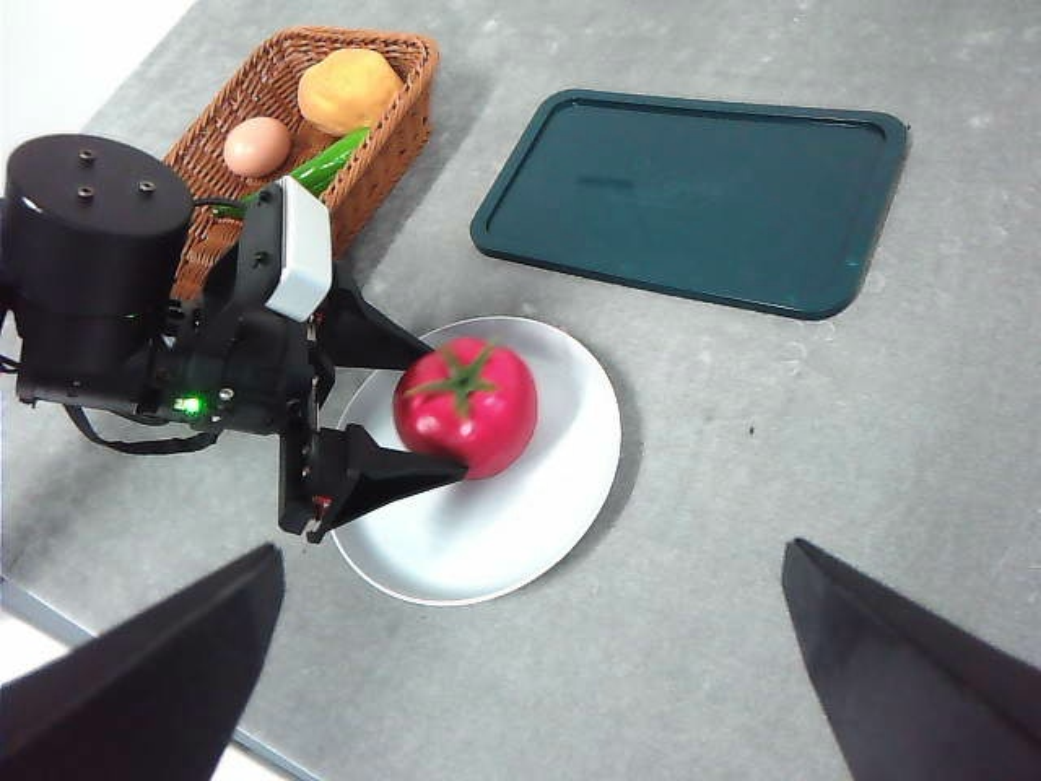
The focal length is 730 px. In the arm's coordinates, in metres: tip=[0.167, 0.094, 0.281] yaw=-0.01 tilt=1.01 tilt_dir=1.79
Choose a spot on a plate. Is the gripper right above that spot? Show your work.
Plate: pixel (570, 472)
Where the gripper would land: (725, 772)
Offset right in the image ≈ -0.065 m
Offset up in the image ≈ 0.151 m
Image right, in the arm's axes = (cos(yaw), sin(yaw)) = (cos(-0.01), sin(-0.01)) = (1.000, -0.010)
Image up, in the arm's axes = (-sin(yaw), cos(yaw)) = (0.010, 1.000)
Move = offset right × image right + offset up × image up = -0.065 × (1.000, -0.010) + 0.151 × (0.010, 1.000) = (-0.063, 0.152) m
Goal = tip + move = (0.167, 0.094) + (-0.063, 0.152) = (0.104, 0.246) m
Distance to move = √((-0.063)² + 0.152²) = 0.165 m
Lined up (within 0.02 m)? 0.165 ≥ 0.02, so no
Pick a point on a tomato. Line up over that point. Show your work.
Tomato: pixel (467, 407)
Where the gripper would land: (725, 772)
Offset right in the image ≈ -0.103 m
Offset up in the image ≈ 0.166 m
Image right, in the arm's axes = (cos(yaw), sin(yaw)) = (cos(-0.01), sin(-0.01)) = (1.000, -0.010)
Image up, in the arm's axes = (-sin(yaw), cos(yaw)) = (0.010, 1.000)
Move = offset right × image right + offset up × image up = -0.103 × (1.000, -0.010) + 0.166 × (0.010, 1.000) = (-0.101, 0.167) m
Goal = tip + move = (0.167, 0.094) + (-0.101, 0.167) = (0.066, 0.261) m
Distance to move = √((-0.101)² + 0.167²) = 0.195 m
Lined up before the move (within 0.02 m)? 0.195 ≥ 0.02, so no
